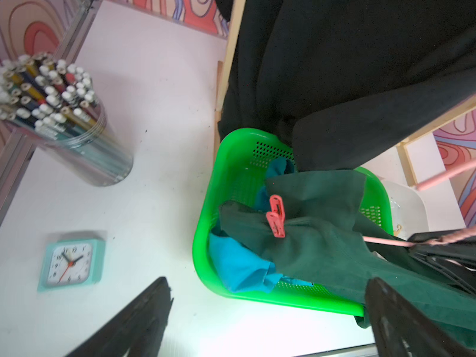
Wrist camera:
What's the forward offset of the pencil jar located at (56, 114) from the fingertips along the tool axis? Tell me briefly.
0.138 metres in the pointing direction.
left or right of the jaws: the red-pink clothespin located at (276, 216)
Tell me briefly.
Right, judging by the image.
Which way should I jog the tool to line it up with the pencil jar located at (56, 114), left or right? Tell me briefly.
Should be left.
How far is the red-pink clothespin located at (276, 216) from me, looking through this camera? Tell me briefly.
Close to 0.204 metres.
